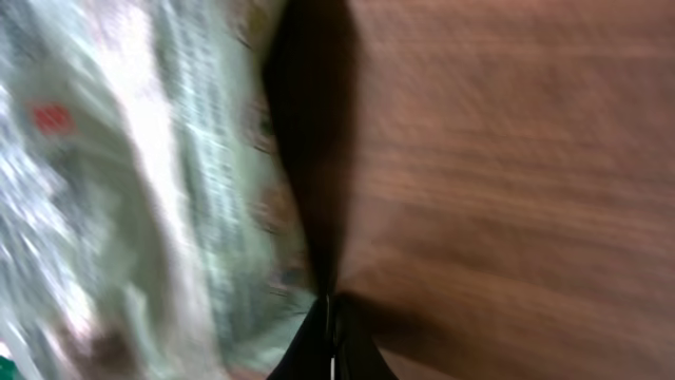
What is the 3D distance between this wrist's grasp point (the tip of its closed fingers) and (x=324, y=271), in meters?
0.01

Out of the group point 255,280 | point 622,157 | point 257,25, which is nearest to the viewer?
point 622,157

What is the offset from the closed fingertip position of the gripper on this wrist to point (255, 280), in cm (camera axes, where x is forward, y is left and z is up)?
(0.7, 2.3, 0.8)

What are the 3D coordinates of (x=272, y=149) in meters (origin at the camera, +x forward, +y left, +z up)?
(0.090, 0.016, 0.010)

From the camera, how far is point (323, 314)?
8.1 cm

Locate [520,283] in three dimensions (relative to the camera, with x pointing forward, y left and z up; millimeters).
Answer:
(73, -40, -20)

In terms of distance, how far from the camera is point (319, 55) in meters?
0.08

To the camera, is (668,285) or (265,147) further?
(265,147)

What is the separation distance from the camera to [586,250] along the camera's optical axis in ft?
0.22

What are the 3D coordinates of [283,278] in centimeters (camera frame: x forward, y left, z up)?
(10.0, 1.5, -2.6)

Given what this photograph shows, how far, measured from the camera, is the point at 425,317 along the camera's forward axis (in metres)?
0.09

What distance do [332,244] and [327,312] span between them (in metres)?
0.02

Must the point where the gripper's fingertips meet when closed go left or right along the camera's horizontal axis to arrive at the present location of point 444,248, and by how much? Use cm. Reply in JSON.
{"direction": "right", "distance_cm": 2.6}

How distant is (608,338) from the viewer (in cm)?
6.9

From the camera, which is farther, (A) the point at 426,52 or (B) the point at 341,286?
(B) the point at 341,286

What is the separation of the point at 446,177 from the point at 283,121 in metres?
0.04

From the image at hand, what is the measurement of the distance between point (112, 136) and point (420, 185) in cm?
11.1

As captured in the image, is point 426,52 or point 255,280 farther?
point 255,280

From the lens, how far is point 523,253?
7.2cm

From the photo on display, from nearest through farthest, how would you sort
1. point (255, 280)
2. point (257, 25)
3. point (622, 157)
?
1. point (622, 157)
2. point (257, 25)
3. point (255, 280)

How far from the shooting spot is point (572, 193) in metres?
0.07

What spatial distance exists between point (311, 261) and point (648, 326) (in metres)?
0.07

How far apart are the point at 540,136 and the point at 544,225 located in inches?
0.71

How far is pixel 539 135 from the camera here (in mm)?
65

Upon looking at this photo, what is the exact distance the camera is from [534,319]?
74 millimetres

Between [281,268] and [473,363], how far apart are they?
2.18 inches
